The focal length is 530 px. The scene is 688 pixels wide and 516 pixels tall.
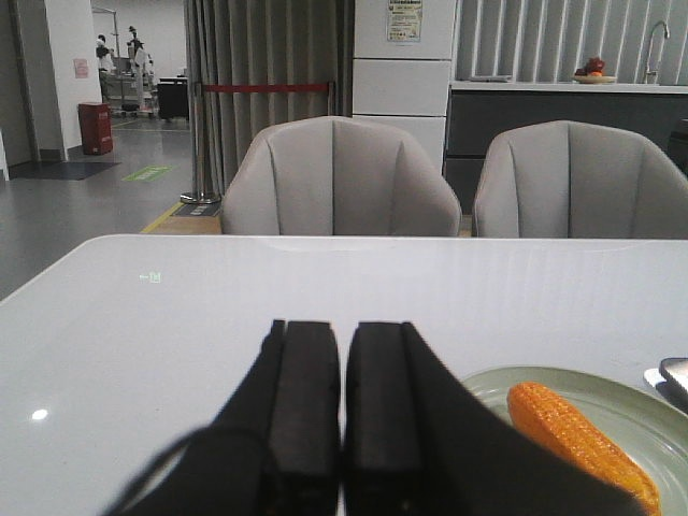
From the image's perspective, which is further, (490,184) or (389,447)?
(490,184)

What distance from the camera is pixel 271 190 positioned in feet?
3.623

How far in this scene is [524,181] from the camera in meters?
1.167

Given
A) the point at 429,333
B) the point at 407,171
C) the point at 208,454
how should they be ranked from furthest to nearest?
the point at 407,171 > the point at 429,333 > the point at 208,454

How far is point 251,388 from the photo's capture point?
8.6 centimetres

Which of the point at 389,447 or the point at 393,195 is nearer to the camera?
the point at 389,447

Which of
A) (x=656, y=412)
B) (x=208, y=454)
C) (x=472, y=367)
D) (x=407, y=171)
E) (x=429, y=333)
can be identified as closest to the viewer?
(x=208, y=454)

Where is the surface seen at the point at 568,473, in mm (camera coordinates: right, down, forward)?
(28, 30, 66)

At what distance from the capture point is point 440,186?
43.09 inches

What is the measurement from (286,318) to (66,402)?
0.753ft

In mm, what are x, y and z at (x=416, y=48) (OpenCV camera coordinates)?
(422, -1091, 3118)

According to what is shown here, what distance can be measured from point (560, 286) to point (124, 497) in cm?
56.4

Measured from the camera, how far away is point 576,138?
47.21 inches

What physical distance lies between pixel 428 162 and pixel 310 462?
1090 mm

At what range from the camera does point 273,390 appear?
3.38 inches

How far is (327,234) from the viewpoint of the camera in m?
1.173

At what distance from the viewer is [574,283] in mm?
708

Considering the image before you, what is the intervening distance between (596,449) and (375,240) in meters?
0.556

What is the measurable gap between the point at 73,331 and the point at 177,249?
0.257 meters

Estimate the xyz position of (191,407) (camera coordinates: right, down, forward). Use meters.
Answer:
(-0.128, 0.145, 0.443)

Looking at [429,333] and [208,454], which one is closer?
[208,454]

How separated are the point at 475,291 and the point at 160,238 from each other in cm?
50.5

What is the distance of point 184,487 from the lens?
0.210 ft
